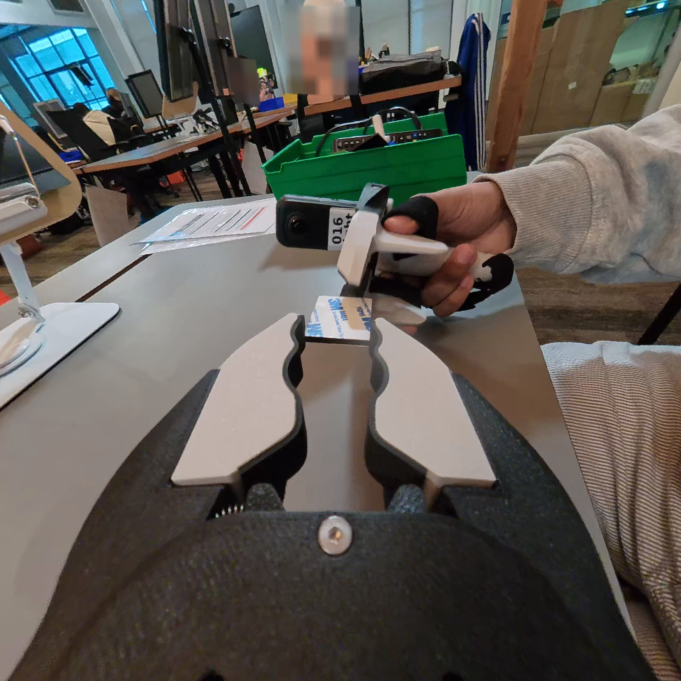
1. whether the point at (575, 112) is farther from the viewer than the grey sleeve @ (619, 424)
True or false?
True
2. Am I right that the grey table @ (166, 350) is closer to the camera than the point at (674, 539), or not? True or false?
False
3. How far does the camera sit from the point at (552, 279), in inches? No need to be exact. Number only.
55
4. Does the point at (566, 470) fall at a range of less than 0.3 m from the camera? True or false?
True
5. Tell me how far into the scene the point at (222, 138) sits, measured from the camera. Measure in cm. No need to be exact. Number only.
250
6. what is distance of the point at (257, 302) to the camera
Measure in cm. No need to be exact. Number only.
35
